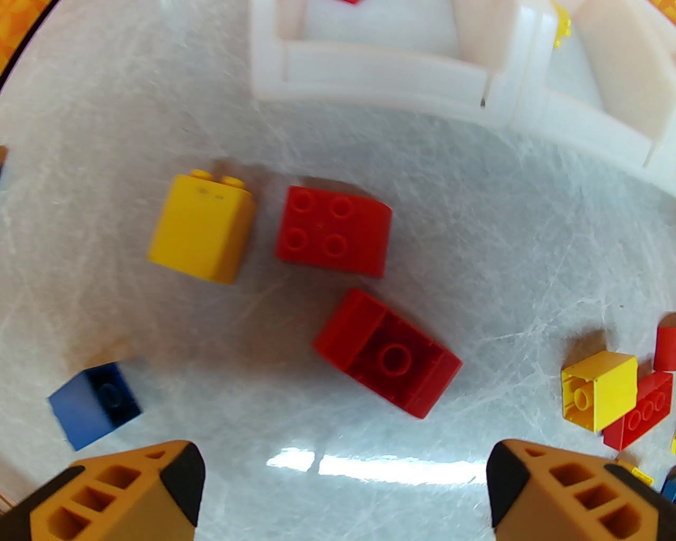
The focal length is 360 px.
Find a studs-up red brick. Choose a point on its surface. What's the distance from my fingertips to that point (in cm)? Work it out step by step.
Where the fingertips would meet: at (317, 447), depth ~ 9.2 cm
Studs-up red brick: at (332, 230), depth ~ 14.6 cm
Ahead = object depth - fingertip depth = 14.6 - 9.2 = 5.4 cm
Right of the fingertips ~ 0.4 cm
Down from the fingertips ~ -6.8 cm
Distance = sqrt(ahead**2 + right**2 + down**2) = sqrt(5.4**2 + 0.4**2 + (-6.8)**2) = 8.7 cm
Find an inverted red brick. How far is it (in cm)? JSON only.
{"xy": [388, 359], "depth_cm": 14.5}
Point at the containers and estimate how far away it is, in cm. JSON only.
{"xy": [370, 74], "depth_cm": 13.1}
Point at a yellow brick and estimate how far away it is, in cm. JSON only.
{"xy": [203, 226], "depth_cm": 13.3}
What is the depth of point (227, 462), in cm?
15.8
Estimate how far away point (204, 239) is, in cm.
13.3
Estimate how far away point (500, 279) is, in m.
0.166
